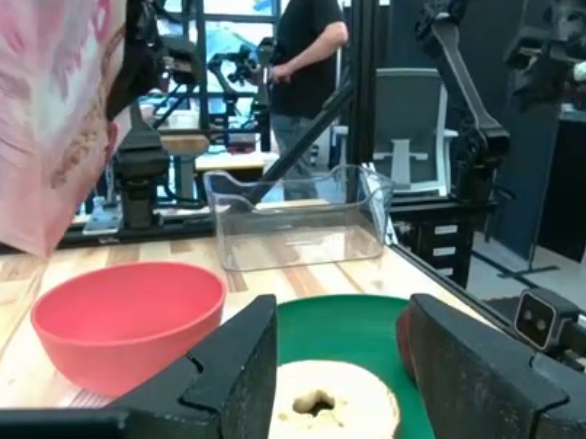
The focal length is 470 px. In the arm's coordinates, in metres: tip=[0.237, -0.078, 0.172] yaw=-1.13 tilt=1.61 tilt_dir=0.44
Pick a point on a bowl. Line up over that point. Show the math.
Bowl: pixel (128, 321)
Where the gripper would land: below the picture
Gap right in the picture ≈ -0.168 m
Gap up in the picture ≈ 0.291 m
Picture right, in the arm's axes = (cos(yaw), sin(yaw)) = (cos(-1.13), sin(-1.13)) = (0.427, -0.904)
Picture up, in the arm's axes = (-sin(yaw), cos(yaw)) = (0.904, 0.427)
Move = gap right · picture right + gap up · picture up = -0.168 · (0.427, -0.904) + 0.291 · (0.904, 0.427) = (0.191, 0.276) m
Target = tip + move = (0.237, -0.078) + (0.191, 0.276) = (0.428, 0.198) m
Distance to move = √(0.191² + 0.276²) = 0.336 m
Lined up to begin with (within 0.02 m)? 0.336 ≥ 0.02, so no
